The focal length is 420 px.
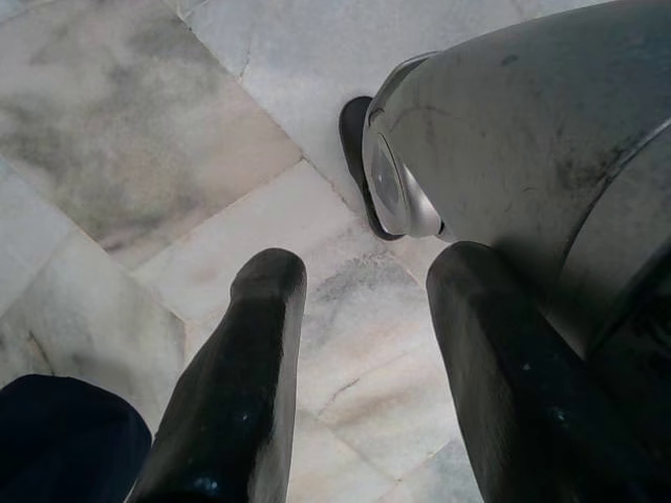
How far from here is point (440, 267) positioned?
0.305ft

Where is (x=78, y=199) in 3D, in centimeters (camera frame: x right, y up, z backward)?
(-35.1, 7.8, -56.7)

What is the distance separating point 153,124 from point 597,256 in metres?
0.571

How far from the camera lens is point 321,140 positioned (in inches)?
21.49

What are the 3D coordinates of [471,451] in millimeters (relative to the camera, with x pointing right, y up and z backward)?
(26, -37, -80)

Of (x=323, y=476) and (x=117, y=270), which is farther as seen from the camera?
(x=323, y=476)

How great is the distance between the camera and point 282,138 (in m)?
0.545

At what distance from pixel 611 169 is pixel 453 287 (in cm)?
3.4

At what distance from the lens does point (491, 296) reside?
75mm

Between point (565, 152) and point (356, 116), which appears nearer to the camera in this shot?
point (565, 152)

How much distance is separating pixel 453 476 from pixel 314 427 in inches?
9.89

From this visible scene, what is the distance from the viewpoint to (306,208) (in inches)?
22.53

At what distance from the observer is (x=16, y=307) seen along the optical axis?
0.618 m

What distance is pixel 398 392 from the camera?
0.654 m

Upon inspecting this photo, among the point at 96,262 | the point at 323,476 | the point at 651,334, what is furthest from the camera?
the point at 323,476

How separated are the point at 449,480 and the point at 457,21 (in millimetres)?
688

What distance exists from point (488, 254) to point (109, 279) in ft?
2.056

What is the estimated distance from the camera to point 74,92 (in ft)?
1.726

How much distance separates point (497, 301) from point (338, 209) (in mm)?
505

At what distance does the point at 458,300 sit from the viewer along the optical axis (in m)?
0.082

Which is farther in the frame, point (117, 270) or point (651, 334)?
point (117, 270)

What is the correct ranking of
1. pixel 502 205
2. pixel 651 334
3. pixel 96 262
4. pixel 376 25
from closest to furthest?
pixel 651 334 → pixel 502 205 → pixel 376 25 → pixel 96 262

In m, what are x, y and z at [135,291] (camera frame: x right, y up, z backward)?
(-0.291, -0.051, -0.607)
